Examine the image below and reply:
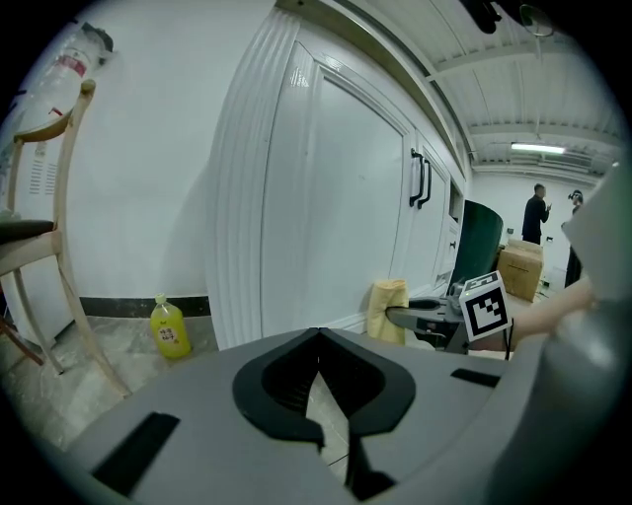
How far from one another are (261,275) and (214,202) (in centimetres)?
8.0

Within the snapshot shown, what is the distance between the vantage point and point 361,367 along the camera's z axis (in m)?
0.063

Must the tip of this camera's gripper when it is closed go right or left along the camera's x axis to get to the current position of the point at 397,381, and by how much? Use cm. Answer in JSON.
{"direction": "right", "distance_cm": 2.5}

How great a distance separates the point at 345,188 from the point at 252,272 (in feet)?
0.481

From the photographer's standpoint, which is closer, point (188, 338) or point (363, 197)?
point (363, 197)

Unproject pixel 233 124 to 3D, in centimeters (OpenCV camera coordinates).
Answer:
(-7.3, -11.4, 9.7)

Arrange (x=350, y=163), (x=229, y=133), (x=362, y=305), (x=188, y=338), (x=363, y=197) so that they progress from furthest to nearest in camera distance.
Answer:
1. (x=188, y=338)
2. (x=362, y=305)
3. (x=363, y=197)
4. (x=350, y=163)
5. (x=229, y=133)

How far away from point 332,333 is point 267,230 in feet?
0.349

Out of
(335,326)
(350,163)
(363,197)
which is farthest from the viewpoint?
(335,326)

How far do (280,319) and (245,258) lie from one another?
85 millimetres

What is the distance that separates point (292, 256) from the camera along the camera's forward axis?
159mm

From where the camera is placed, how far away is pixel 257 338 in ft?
0.504

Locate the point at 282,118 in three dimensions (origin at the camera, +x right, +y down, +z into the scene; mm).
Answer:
(-34, -135, 117)

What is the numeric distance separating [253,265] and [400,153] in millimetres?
307

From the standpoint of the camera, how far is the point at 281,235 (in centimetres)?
14.7

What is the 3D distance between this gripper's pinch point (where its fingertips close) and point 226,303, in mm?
98

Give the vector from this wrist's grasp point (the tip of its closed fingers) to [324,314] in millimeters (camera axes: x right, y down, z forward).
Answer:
(3, 34, 95)

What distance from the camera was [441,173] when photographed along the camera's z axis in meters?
0.342

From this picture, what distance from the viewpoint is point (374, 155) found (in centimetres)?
19.4

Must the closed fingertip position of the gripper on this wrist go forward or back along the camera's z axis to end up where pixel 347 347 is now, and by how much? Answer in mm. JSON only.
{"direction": "back", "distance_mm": 33}

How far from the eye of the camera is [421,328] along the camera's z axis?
19.2 centimetres

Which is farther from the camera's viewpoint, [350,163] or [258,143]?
[350,163]

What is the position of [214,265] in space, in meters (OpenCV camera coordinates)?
(-0.091, 0.011, 0.118)

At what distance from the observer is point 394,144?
0.213m

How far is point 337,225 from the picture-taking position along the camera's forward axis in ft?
0.601

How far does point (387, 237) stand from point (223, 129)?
26.6 cm

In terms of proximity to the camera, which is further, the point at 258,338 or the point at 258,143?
the point at 258,338
